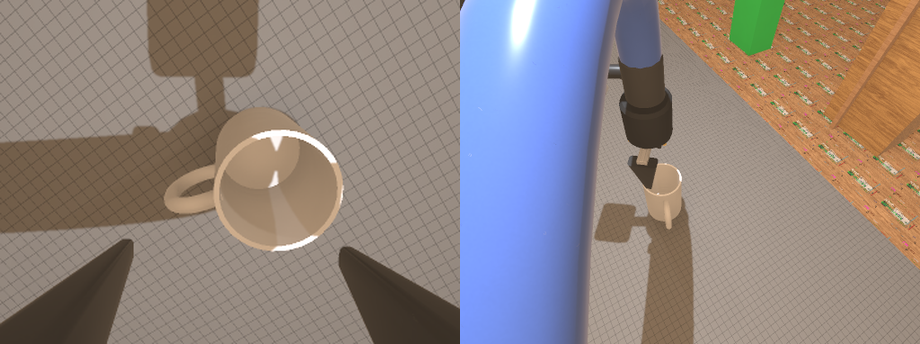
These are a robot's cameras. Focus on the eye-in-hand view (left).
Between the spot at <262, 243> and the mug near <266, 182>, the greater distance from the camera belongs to the mug near <266, 182>.
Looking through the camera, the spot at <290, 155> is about 11.4in away.
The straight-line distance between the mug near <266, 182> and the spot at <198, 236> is 3.0in.
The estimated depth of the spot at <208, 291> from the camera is 13.0in.
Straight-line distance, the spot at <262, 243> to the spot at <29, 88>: 8.5in.
